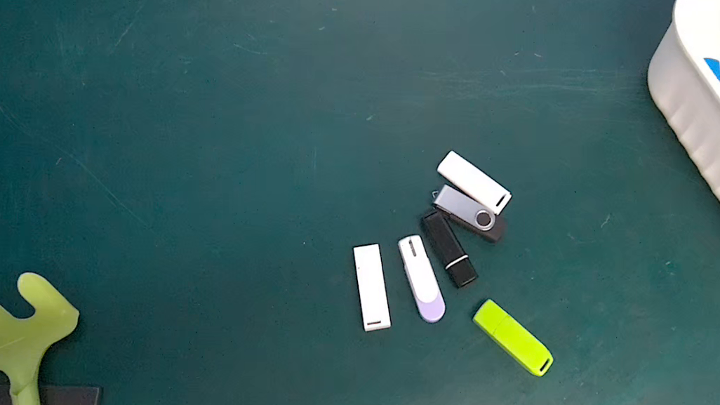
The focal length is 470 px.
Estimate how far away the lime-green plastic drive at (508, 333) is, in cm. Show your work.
Physical size: about 5.8 cm
Opposite edges: (480, 308), (547, 368)
Apparent size = sqrt((547 - 480)^2 + (368 - 308)^2) = 90 px
Depth = focal length * physical size / apparent size = 470 * 5.8 / 90 = 30.3 cm
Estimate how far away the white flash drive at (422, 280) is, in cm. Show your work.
Physical size: about 5.8 cm
Opposite edges: (408, 236), (436, 321)
Apparent size = sqrt((436 - 408)^2 + (321 - 236)^2) = 89 px
Depth = focal length * physical size / apparent size = 470 * 5.8 / 89 = 30.6 cm
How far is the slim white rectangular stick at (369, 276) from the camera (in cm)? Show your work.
Physical size: about 5.4 cm
Opposite edges: (366, 246), (377, 329)
Apparent size = sqrt((377 - 366)^2 + (329 - 246)^2) = 84 px
Depth = focal length * physical size / apparent size = 470 * 5.4 / 84 = 30.2 cm
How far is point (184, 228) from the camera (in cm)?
32.9
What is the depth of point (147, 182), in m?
0.337
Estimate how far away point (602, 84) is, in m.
0.376
